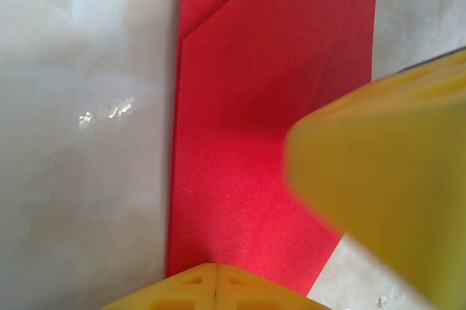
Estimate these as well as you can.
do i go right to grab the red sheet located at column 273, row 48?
yes

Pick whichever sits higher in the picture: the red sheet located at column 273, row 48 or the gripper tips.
the red sheet located at column 273, row 48

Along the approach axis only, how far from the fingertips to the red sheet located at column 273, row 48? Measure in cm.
3.5

